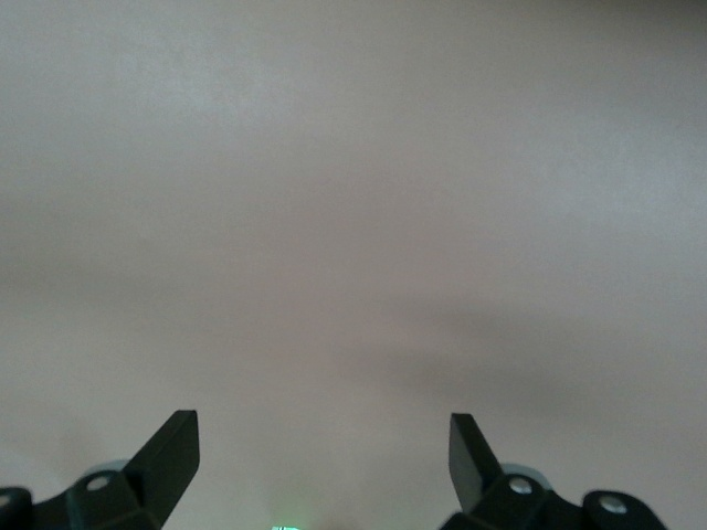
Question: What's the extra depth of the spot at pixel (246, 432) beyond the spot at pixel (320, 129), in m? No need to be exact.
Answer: about 0.09 m

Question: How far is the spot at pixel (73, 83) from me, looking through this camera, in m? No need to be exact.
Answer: about 0.52 m

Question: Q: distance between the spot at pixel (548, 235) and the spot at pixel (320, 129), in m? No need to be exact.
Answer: about 0.33 m

